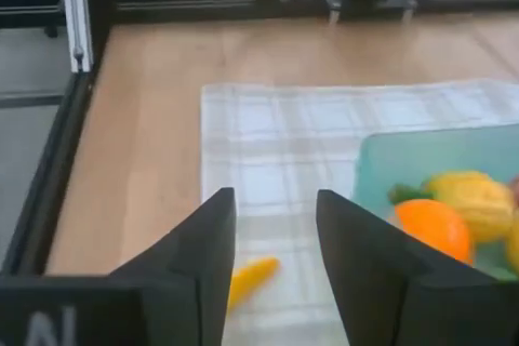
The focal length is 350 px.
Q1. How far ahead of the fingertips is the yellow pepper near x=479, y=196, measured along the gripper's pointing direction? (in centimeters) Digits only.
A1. 10.7

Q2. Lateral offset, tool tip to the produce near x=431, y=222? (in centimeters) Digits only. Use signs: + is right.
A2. 9.9

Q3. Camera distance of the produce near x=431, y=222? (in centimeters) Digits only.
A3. 20.6

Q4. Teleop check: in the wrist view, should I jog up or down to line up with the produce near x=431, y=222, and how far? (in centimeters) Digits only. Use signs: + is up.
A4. -5.7

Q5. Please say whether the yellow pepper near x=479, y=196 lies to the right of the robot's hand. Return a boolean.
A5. True

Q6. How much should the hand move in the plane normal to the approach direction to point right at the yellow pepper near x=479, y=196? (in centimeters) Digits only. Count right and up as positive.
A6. 14.2, -5.3

